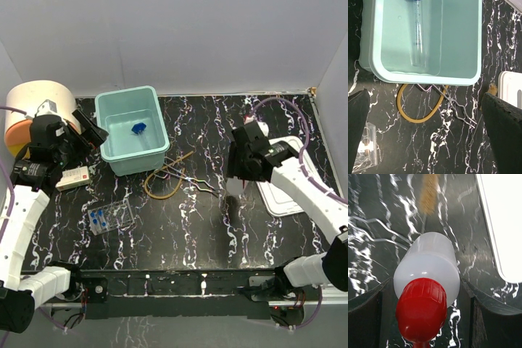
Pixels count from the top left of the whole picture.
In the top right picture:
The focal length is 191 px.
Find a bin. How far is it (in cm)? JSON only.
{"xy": [459, 30], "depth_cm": 39.2}
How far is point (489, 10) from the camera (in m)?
0.627
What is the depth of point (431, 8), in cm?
45.5
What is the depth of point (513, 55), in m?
0.703
